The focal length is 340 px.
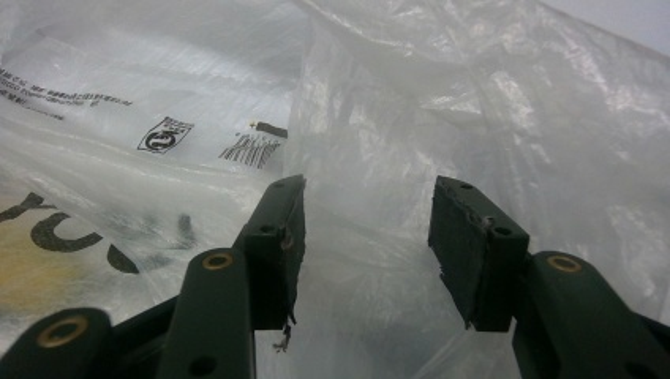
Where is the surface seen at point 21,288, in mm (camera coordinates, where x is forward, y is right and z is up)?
(129, -119, -38)

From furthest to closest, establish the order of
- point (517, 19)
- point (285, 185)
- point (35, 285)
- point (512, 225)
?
point (517, 19) → point (35, 285) → point (285, 185) → point (512, 225)

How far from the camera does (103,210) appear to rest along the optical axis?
0.15 meters

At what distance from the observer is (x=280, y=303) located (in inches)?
2.93

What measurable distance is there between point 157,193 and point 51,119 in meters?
0.09

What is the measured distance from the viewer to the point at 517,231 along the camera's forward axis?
71mm

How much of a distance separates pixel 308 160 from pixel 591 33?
0.516 ft

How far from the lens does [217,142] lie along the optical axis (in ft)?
0.54

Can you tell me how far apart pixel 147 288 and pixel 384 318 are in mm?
71

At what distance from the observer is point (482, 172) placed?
0.16 metres

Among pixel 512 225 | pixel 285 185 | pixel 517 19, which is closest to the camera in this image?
pixel 512 225

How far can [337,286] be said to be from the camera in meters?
0.10

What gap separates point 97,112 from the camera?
181mm

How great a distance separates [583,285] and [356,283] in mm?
59

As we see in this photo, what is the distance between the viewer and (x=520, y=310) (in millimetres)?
70

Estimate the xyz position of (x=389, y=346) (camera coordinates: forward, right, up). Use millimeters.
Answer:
(92, 15, -42)

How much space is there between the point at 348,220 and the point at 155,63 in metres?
0.16

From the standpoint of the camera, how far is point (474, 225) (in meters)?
0.08

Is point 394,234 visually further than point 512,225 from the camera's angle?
Yes

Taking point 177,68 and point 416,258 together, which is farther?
point 177,68

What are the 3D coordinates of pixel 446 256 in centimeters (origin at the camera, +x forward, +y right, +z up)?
(9.2, 3.0, -1.8)

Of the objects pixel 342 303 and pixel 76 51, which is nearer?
pixel 342 303

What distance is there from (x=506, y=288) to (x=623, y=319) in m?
0.02
